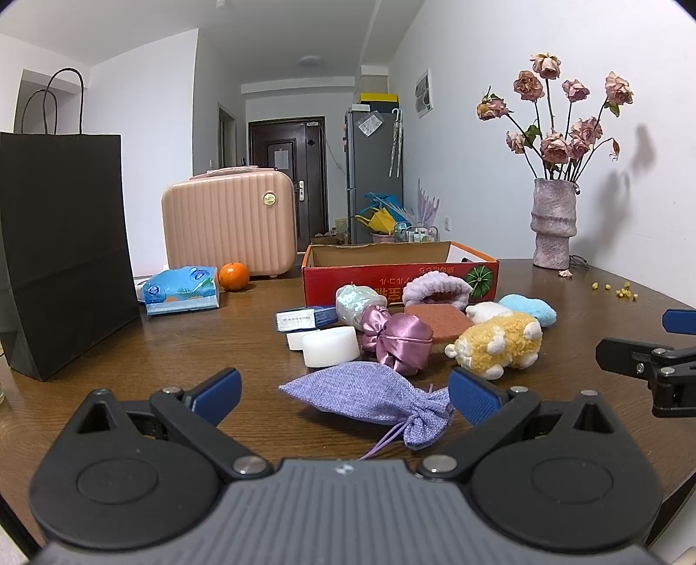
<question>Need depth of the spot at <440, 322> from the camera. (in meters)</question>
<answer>0.371 m.</answer>
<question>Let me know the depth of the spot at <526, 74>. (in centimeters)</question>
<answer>52.1 cm.</answer>
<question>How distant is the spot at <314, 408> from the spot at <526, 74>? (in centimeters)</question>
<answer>76.6 cm.</answer>
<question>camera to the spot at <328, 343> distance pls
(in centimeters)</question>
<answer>32.1 cm.</answer>
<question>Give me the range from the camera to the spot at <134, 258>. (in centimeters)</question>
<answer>267.5 cm.</answer>
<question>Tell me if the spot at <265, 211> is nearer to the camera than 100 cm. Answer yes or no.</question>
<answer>Yes.</answer>
